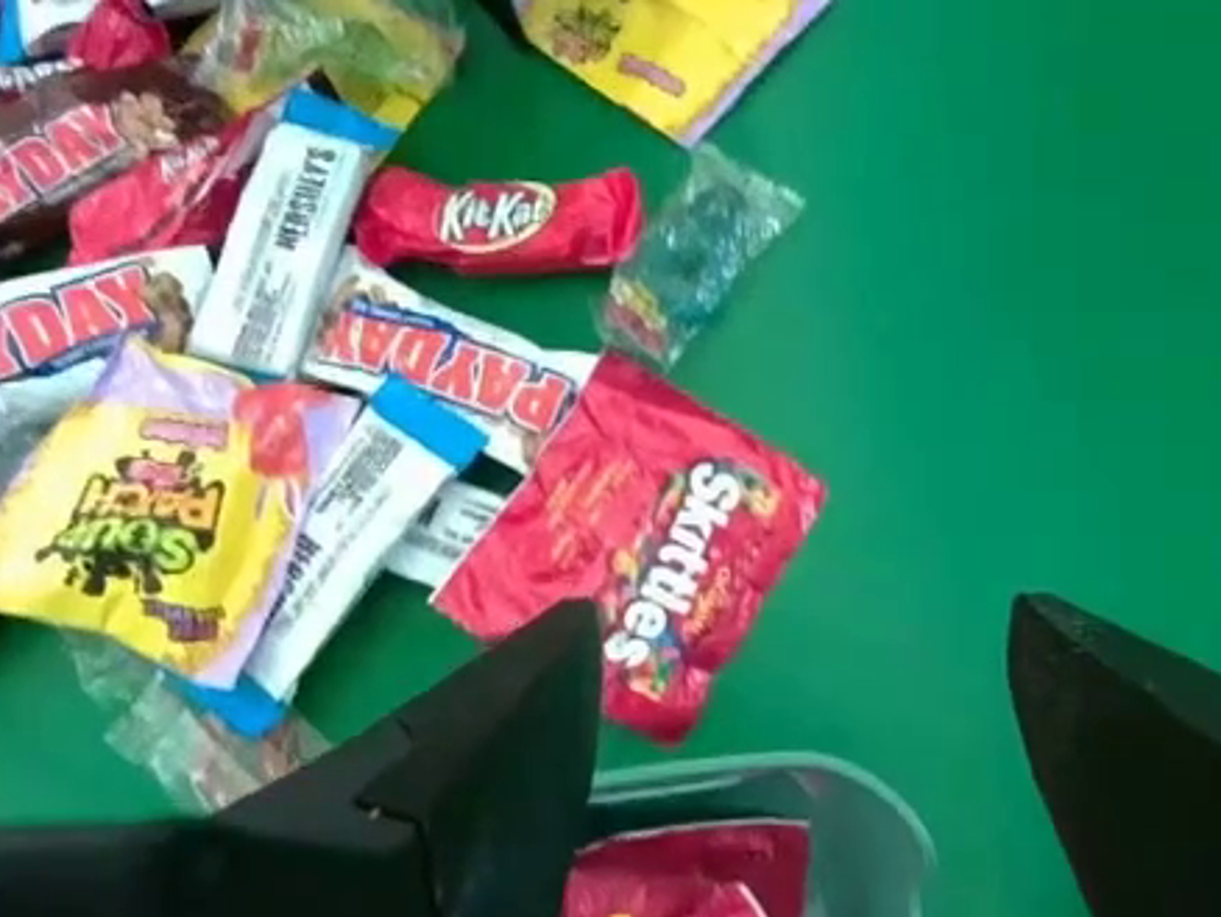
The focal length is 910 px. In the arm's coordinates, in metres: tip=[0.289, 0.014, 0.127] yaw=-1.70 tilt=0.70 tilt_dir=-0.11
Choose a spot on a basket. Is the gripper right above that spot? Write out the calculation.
Basket: pixel (748, 809)
Going straight down, the gripper lands at: (771, 744)
Offset right in the image: about -0.006 m
Offset up in the image: about -0.016 m
Image right, in the arm's axes = (cos(yaw), sin(yaw)) = (cos(-1.70), sin(-1.70)) = (-0.129, -0.992)
Image up, in the arm's axes = (-sin(yaw), cos(yaw)) = (0.992, -0.129)
Move = offset right * image right + offset up * image up = -0.006 * (-0.129, -0.992) + (-0.016) * (0.992, -0.129) = (-0.015, 0.008) m
Goal = tip + move = (0.289, 0.014) + (-0.015, 0.008) = (0.274, 0.022) m
Distance to move = sqrt((-0.015)^2 + 0.008^2) = 0.017 m
Lined up (within 0.02 m)? 0.017 < 0.02, so yes
